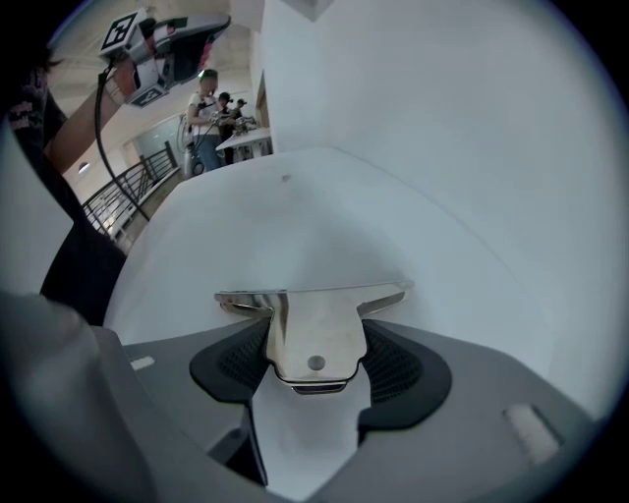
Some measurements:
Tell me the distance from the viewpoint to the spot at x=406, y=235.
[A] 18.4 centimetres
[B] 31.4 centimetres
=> [A]
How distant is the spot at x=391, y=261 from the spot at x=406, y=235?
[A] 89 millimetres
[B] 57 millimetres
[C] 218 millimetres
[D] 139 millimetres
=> [B]
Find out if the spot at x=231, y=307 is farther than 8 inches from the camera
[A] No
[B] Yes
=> [A]
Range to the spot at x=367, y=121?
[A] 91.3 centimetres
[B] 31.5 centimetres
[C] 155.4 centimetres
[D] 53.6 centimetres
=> [B]
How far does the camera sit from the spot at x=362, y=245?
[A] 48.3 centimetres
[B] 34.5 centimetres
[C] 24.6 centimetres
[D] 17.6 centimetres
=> [D]
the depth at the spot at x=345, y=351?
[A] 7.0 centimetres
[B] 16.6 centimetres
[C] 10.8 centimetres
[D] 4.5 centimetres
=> [A]
